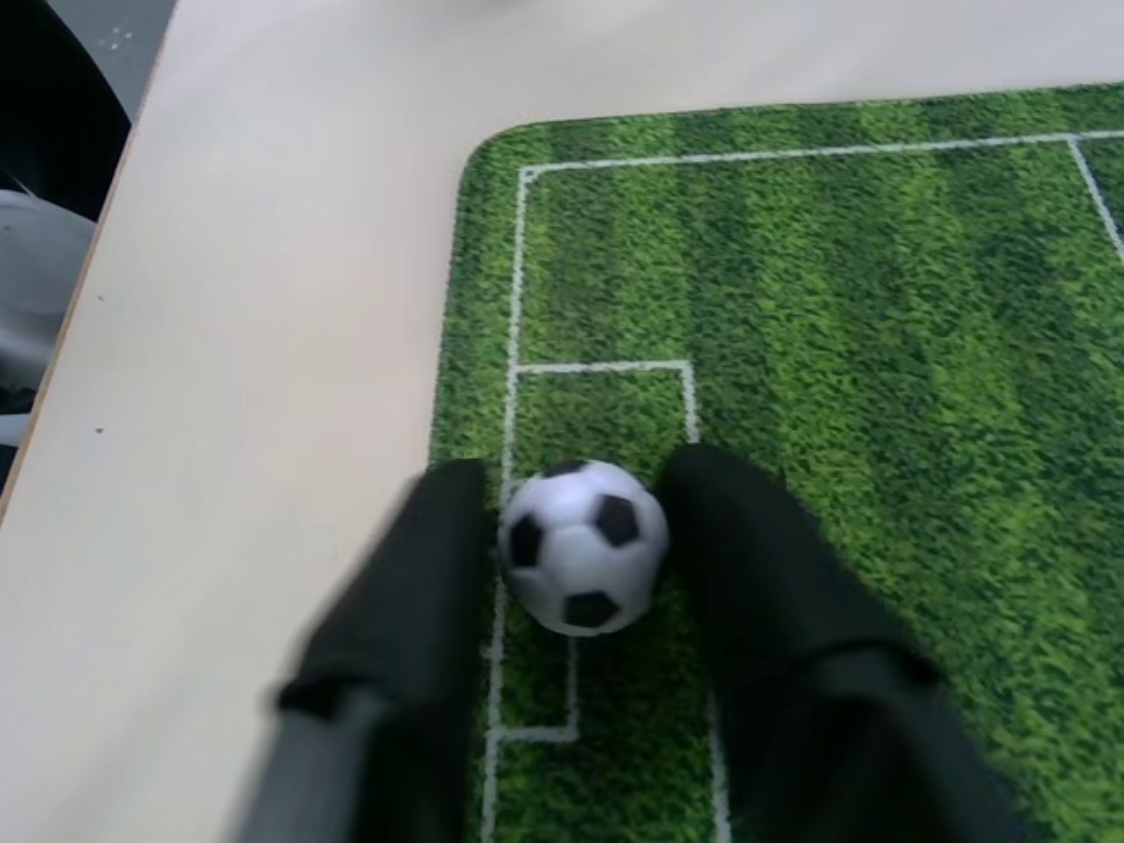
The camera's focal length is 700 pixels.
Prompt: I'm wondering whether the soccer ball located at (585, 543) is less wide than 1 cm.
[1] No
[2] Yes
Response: [1]

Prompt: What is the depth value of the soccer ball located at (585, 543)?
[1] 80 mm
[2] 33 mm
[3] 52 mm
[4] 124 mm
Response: [1]

